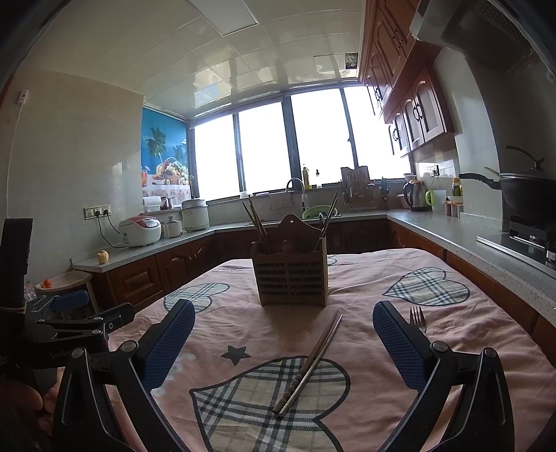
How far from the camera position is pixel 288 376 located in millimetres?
234

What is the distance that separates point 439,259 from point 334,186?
5.349ft

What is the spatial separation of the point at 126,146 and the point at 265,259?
1.86 metres

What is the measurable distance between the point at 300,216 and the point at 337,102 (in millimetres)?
1411

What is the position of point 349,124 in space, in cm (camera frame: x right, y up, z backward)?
(74.7, 125.8, -204.9)

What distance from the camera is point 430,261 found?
520 millimetres

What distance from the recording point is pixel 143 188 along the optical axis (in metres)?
1.75

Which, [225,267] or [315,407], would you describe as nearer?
[315,407]

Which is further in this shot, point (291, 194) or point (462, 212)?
point (291, 194)

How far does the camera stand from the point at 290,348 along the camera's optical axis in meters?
0.29

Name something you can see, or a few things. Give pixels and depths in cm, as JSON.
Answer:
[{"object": "slatted wooden utensil holder", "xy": [291, 278], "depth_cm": 42.6}]

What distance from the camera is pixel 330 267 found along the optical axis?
0.64 meters

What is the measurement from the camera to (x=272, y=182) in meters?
2.41

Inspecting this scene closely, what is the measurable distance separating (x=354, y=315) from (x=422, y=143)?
134.7 cm

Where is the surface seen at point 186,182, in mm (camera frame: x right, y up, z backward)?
(-1208, 699, -2442)

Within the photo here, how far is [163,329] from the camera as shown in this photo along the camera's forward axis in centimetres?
7.5

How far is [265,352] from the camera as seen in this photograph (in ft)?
0.95

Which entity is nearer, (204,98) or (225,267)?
(225,267)
